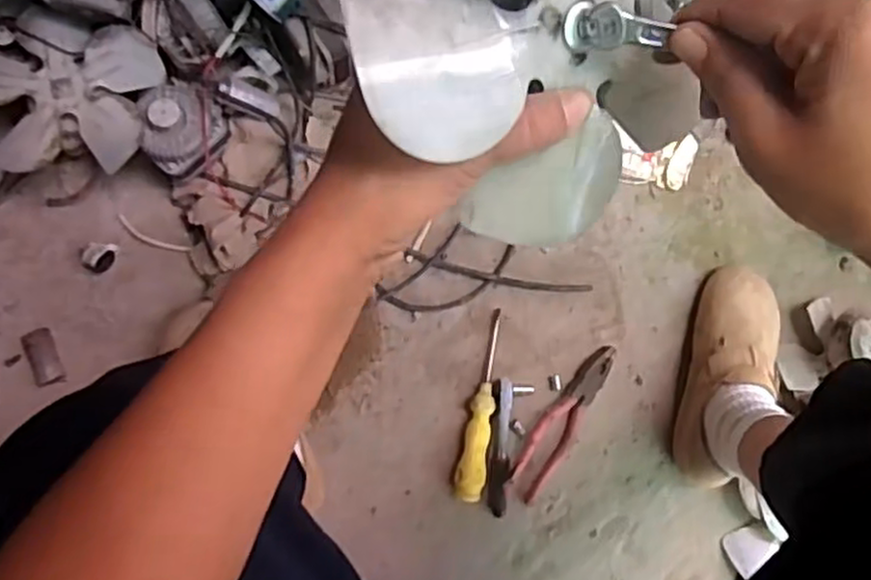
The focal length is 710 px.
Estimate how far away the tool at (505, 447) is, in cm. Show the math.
Edges: (518, 384), (490, 511)
True span across the line of sight: about 14.1 cm
Span in pixels = sqrt((518 - 490)^2 + (511 - 384)^2) = 130 px
Distance from the camera = focal length * true span / span in pixels = 710 * 14.1 / 130 = 77.0 cm
